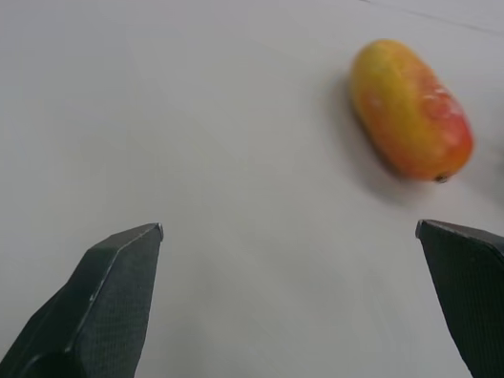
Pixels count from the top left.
Operator: camera to the mango distance pls
Roughly is fine.
Robot: 21 centimeters
Operator: Planning a pinch grasp on the mango: how wide is it? Roughly is fine.
Robot: 5 centimeters
